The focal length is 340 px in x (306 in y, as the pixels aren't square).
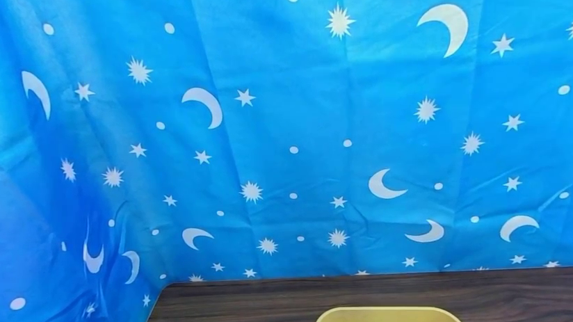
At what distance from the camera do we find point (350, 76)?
0.495m

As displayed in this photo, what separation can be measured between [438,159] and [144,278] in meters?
0.636

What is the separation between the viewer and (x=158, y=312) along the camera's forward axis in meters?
0.739

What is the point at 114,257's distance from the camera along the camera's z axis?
617 mm

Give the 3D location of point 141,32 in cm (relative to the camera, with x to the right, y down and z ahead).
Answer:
(-20.3, -19.9, 50.7)

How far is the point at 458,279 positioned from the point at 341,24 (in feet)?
1.942

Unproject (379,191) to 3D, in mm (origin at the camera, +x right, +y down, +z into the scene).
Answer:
(166, 61, 602)

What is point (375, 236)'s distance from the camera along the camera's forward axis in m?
0.662

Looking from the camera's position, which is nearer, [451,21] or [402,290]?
[451,21]

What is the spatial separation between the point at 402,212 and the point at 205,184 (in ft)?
1.208

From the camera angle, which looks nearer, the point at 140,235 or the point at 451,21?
the point at 451,21

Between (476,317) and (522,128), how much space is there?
0.376 m

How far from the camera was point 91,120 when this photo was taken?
558mm

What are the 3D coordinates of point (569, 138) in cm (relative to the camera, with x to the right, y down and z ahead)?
(45.2, -4.0, 54.5)

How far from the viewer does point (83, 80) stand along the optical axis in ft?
1.773

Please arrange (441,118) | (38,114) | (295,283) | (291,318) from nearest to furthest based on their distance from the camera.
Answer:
(38,114) → (441,118) → (291,318) → (295,283)

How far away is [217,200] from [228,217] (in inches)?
1.84

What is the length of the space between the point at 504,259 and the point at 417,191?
26.8cm

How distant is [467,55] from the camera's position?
1.635 feet

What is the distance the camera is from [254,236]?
684 millimetres

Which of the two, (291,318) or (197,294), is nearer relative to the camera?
(291,318)

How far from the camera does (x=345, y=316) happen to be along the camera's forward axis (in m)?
0.586

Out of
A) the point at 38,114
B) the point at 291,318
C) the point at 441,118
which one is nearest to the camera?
the point at 38,114
